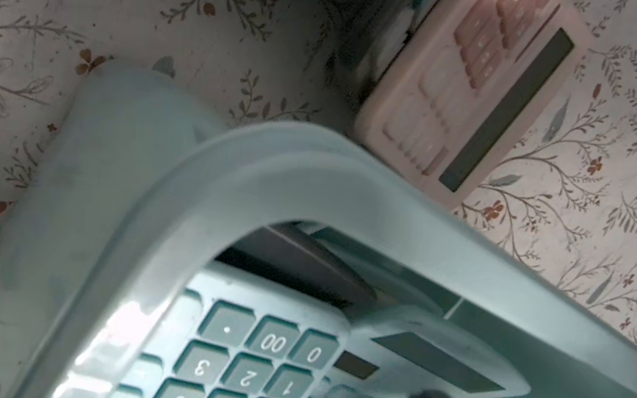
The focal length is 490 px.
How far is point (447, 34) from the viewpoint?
8.14 inches

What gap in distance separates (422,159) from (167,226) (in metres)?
0.213

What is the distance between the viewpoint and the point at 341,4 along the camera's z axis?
0.245 metres

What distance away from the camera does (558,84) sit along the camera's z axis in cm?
31.9

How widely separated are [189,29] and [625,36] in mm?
296

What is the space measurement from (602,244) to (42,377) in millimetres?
496

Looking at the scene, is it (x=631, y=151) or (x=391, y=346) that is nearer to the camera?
(x=391, y=346)

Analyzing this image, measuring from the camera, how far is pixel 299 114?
263 millimetres

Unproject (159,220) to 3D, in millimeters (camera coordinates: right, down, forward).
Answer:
(-24, 3, 75)

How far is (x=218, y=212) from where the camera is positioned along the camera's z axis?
0.254ft

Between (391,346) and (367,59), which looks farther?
(391,346)

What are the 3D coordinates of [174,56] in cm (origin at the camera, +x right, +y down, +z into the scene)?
(-6.3, -5.9, 20.8)

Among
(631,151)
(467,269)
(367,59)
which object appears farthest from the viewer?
(631,151)

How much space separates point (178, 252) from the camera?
0.077 m

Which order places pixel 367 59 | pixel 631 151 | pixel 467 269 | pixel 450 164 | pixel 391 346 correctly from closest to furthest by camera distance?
pixel 467 269, pixel 367 59, pixel 391 346, pixel 450 164, pixel 631 151

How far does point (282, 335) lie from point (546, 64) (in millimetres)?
211

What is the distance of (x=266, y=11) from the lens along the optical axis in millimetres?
224

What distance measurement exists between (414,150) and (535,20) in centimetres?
8.6

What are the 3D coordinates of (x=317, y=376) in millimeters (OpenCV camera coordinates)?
(-3, 61, 203)

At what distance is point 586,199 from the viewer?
45.1cm

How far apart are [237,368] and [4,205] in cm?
12.3

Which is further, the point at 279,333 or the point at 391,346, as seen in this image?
the point at 391,346

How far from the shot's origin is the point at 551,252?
0.464 m
